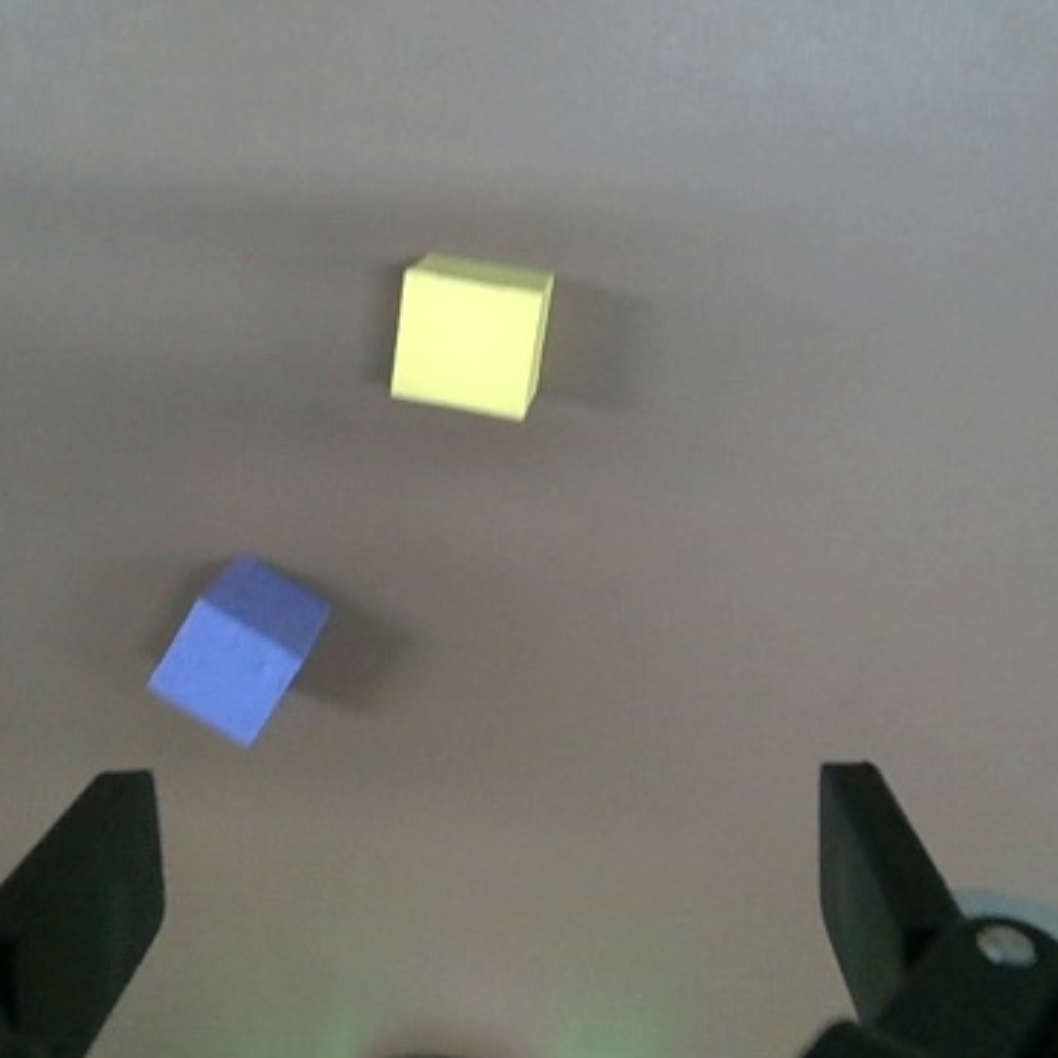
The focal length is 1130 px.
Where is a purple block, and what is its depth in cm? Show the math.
Position in the image: (247, 636)
Edge pixels: (198, 717), (282, 577)
Size in the image = sqrt((282 - 198)**2 + (717 - 577)**2) = 163 px
True size ~ 8.0 cm
Depth = focal length * true size / size in the image = 1130 * 8.0 / 163 = 55.5 cm
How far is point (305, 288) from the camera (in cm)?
57.0
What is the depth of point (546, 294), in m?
0.53
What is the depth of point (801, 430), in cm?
57.0
